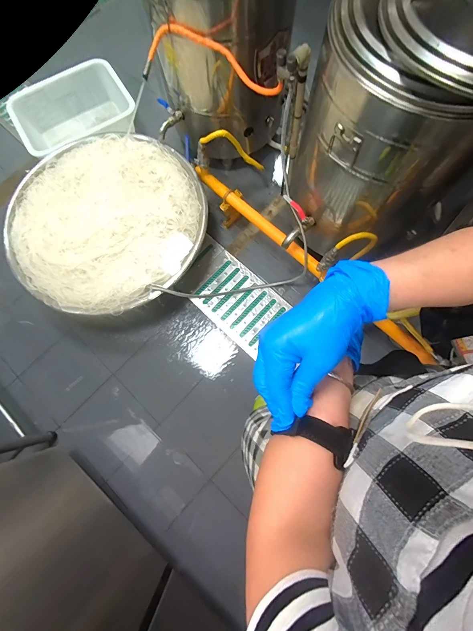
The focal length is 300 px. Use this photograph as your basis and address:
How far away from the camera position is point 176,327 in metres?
1.350

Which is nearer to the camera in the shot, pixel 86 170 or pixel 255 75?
pixel 255 75

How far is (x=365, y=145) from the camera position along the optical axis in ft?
2.531

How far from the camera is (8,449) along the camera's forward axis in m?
1.035

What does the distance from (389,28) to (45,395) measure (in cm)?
165.4

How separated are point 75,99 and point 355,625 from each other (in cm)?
215.5

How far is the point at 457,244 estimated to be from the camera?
0.225m

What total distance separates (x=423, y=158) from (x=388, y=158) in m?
0.083

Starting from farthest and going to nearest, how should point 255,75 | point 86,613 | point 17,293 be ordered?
point 17,293, point 255,75, point 86,613

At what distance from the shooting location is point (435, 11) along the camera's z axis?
0.566m

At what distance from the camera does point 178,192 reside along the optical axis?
127.2 cm

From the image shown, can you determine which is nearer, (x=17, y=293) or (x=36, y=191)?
(x=36, y=191)

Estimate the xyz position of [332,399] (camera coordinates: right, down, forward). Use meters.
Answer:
(0.091, 0.079, 0.282)

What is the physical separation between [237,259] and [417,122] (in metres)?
0.878

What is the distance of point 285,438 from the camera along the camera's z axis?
0.869ft

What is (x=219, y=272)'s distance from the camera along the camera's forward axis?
141.3cm

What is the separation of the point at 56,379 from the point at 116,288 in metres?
0.575

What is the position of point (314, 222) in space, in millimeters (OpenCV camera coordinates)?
(301, -358, 1147)

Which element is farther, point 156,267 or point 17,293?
point 17,293

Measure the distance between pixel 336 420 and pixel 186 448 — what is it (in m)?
1.085

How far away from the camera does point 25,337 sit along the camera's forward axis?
1395 mm

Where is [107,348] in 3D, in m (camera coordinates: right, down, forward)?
(-0.583, 0.150, 1.344)

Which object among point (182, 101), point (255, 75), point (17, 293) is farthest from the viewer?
point (17, 293)
